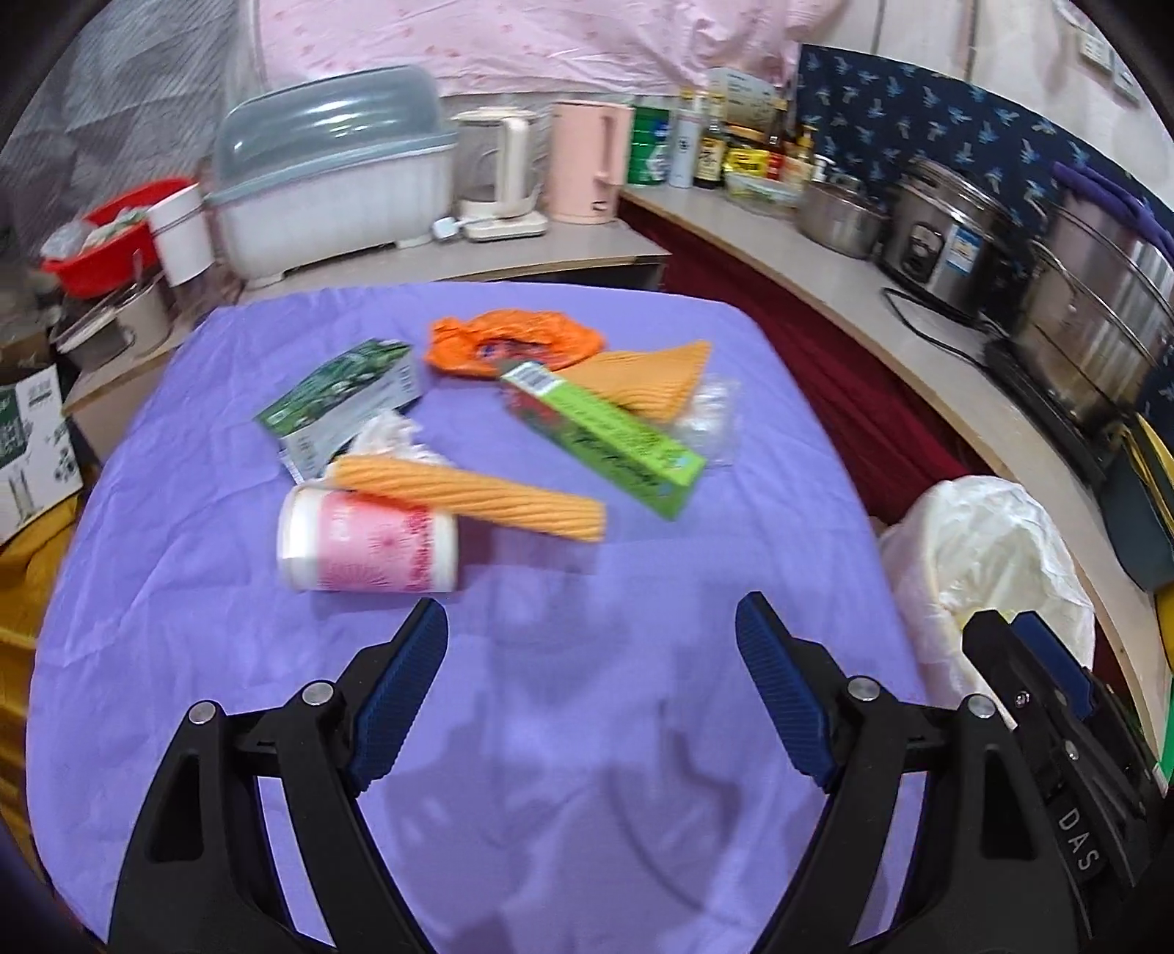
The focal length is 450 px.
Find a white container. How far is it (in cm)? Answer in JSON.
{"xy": [348, 541], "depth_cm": 18.3}
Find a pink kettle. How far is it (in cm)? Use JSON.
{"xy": [588, 133], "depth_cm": 61.0}
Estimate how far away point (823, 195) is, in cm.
63.3
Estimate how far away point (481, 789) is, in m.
0.168
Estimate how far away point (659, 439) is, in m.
0.279
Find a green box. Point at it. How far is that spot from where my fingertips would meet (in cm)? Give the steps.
Where the fingertips would meet: at (587, 594), depth ≈ 13.1 cm
Green box: at (613, 442), depth ≈ 27.5 cm
Forward = object depth − fingertip depth = 27.5 − 13.1 = 14.4 cm
Right of the fingertips ≈ 1.5 cm
Down from the fingertips ≈ -5.6 cm
Straight-line distance = √(forward² + right² + down²) = √(14.4² + 1.5² + (-5.6)²) = 15.5 cm
